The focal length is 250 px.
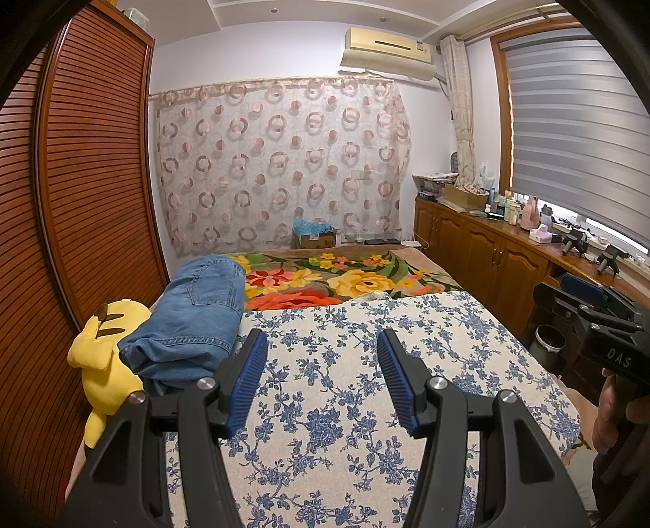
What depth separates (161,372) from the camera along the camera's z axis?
0.877 feet

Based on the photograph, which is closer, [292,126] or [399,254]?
[399,254]

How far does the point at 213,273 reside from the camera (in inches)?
17.73

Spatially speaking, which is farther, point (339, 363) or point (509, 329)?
point (509, 329)

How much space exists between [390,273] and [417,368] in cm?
125.0

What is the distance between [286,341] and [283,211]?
5.940 feet

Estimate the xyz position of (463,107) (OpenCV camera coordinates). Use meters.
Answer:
(1.234, -1.420, 1.593)

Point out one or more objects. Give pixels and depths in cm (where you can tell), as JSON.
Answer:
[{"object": "curtain", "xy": [280, 162], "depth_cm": 193.8}, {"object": "bright floral blanket", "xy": [345, 280], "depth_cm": 123.2}, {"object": "waste bin", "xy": [549, 341]}, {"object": "blue-flowered bedspread", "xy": [345, 406], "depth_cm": 30.4}, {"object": "slatted wooden wardrobe", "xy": [81, 202]}, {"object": "yellow plush toy", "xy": [104, 358]}]

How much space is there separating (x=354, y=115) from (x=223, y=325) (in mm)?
2105

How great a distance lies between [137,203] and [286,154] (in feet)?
4.350

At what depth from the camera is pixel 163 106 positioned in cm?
148.9

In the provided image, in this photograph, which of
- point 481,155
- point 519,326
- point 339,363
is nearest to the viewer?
point 339,363

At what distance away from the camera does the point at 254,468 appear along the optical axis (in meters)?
0.213

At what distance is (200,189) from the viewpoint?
6.178 ft

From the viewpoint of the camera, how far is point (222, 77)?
152.8cm

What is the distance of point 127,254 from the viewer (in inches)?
32.87

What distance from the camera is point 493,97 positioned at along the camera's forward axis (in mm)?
1336

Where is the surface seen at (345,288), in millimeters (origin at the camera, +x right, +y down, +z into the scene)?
(104, 88, 1168)
